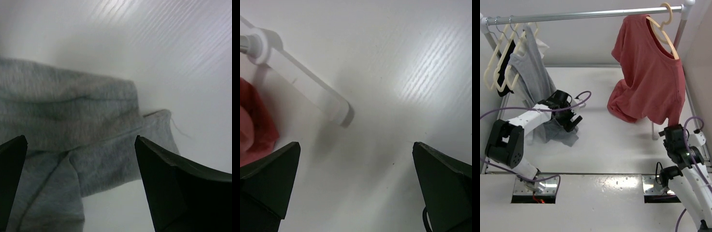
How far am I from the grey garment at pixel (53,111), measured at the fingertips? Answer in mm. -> 48 millimeters
